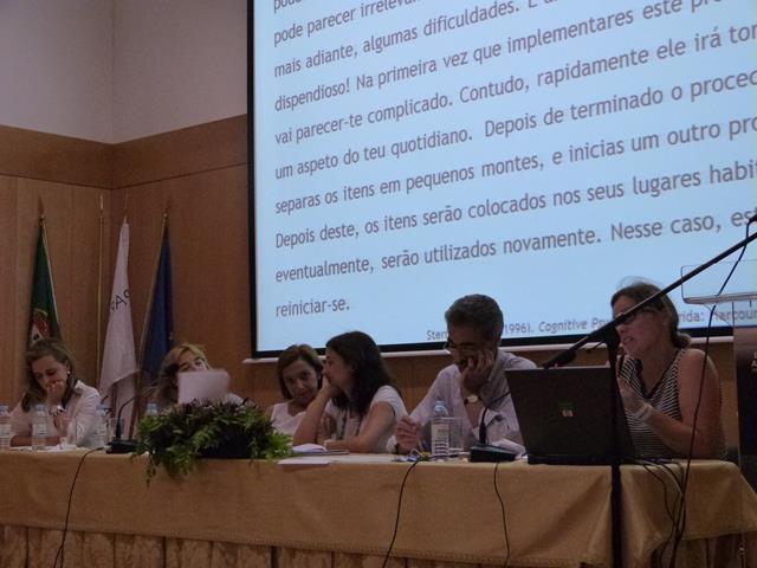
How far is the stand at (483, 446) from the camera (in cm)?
412.0
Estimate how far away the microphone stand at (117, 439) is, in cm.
539.4
